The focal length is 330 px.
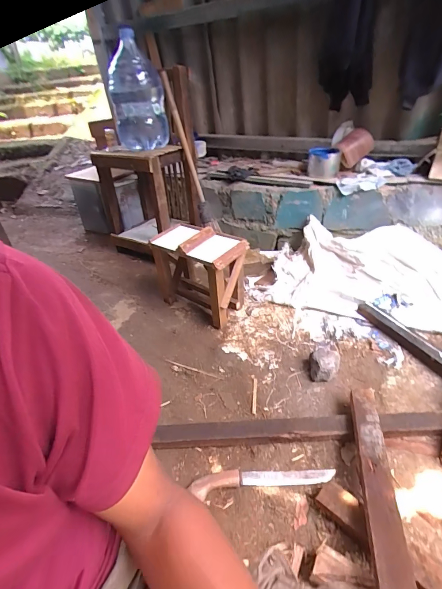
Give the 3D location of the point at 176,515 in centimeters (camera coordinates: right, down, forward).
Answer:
(-4.0, 19.7, 29.4)

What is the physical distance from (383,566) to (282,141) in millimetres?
1853

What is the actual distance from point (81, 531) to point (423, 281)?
54.37 inches

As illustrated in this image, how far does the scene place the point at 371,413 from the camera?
2.847 ft

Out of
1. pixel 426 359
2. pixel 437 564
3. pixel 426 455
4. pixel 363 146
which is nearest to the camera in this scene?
pixel 437 564

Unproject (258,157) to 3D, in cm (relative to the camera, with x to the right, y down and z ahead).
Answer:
(22.2, -81.2, 195.8)

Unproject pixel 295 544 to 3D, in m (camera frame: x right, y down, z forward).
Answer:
(0.165, 0.551, 0.726)

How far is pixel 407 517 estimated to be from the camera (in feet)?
2.381

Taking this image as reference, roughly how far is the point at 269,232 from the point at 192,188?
1.480 ft

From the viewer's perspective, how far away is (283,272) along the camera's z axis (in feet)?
4.692

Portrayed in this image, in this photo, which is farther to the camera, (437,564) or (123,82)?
(123,82)

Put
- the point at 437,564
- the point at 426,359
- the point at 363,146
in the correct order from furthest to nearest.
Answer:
the point at 363,146, the point at 426,359, the point at 437,564

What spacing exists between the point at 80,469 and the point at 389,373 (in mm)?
1040

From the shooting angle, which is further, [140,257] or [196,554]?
[140,257]

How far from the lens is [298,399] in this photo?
100.7 centimetres

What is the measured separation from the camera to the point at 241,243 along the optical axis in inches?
48.13

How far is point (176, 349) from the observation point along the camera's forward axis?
1.280 metres

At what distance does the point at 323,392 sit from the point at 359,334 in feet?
0.993

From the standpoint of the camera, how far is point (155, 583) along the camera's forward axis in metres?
0.288

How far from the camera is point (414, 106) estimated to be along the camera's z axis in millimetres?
1515

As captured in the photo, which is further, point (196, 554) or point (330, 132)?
point (330, 132)

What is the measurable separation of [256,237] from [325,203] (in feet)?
1.240

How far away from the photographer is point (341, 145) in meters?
1.667
